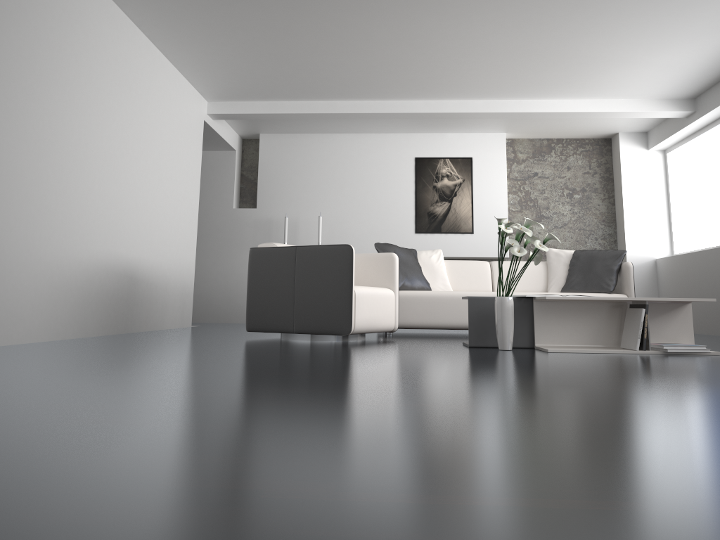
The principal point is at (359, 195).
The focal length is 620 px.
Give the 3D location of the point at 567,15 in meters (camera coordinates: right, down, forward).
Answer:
(1.62, -1.41, 4.84)

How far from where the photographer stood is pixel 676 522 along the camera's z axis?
0.73 meters

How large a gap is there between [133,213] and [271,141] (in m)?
3.39

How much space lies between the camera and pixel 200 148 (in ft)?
22.3

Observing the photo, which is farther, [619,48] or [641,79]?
[641,79]

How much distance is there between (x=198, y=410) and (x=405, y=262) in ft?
14.3

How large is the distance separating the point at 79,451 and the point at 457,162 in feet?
23.9

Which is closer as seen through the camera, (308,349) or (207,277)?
(308,349)

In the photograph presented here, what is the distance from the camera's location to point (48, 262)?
3.85m

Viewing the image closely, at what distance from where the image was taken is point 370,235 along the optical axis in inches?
314

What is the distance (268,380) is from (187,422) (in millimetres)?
760

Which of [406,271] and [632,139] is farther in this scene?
[632,139]

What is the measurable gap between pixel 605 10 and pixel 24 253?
436cm

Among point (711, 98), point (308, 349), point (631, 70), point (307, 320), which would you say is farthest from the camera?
point (711, 98)

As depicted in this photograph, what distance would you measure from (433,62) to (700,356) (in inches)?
135

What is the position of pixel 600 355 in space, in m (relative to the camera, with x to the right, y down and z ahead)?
(1.30, 0.87, 3.35)

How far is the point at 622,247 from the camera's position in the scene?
25.8 feet

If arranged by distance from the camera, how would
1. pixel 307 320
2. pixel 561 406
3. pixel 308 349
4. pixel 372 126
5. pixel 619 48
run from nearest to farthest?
pixel 561 406
pixel 308 349
pixel 307 320
pixel 619 48
pixel 372 126

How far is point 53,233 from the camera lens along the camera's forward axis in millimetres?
3912

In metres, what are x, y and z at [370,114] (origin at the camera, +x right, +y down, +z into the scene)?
(0.12, -0.91, 6.96)

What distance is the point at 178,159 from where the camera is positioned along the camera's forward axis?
6.13m

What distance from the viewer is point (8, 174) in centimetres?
346

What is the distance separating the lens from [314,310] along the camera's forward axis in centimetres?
425
